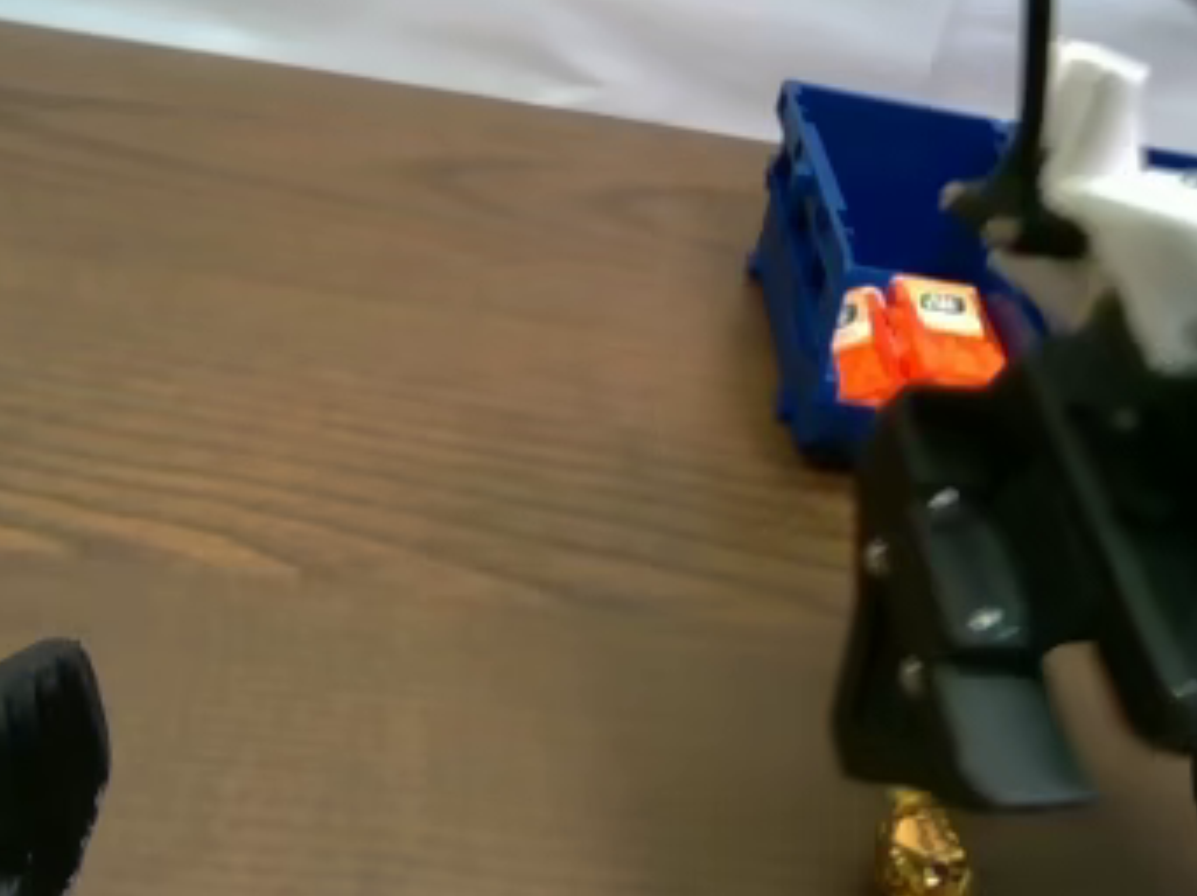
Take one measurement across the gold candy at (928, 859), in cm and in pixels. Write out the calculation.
Real span ≈ 2.0 cm
Edges: (880, 854), (967, 864)
Apparent span = √((967 − 880)² + (864 − 854)²) = 88 px
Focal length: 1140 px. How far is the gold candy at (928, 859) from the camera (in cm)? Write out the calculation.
Depth = focal length × real span ÷ apparent span = 1140 × 2.0 ÷ 88 = 25.9 cm
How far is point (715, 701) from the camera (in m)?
0.308
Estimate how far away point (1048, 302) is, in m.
0.233
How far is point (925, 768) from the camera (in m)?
0.182
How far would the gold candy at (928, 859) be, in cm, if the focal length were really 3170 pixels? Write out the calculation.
Depth = focal length × real span ÷ apparent span = 3170 × 2.0 ÷ 88 = 72.0 cm
